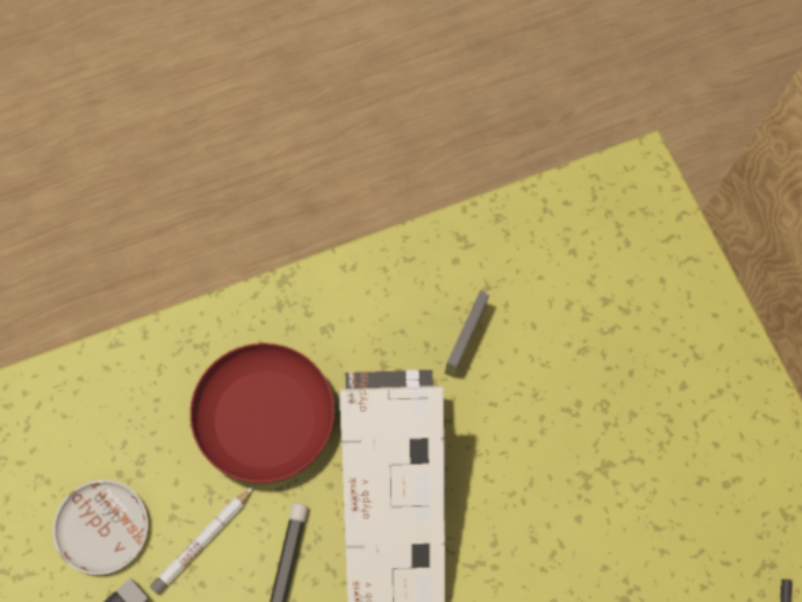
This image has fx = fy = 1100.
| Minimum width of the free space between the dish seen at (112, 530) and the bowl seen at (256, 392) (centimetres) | 4.8cm |
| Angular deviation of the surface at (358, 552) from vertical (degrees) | 55° |
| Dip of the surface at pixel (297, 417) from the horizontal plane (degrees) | 0° |
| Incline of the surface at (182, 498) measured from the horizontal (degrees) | 0° |
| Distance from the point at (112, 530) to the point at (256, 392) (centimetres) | 12.4cm |
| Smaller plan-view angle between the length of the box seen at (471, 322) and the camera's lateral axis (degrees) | 66° |
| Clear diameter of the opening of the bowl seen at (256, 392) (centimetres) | 8.7cm |
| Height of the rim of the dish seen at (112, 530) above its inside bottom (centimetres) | 0.7cm |
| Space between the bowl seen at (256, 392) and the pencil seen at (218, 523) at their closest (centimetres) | 0.7cm |
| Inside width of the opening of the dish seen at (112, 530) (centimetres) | 5.5cm |
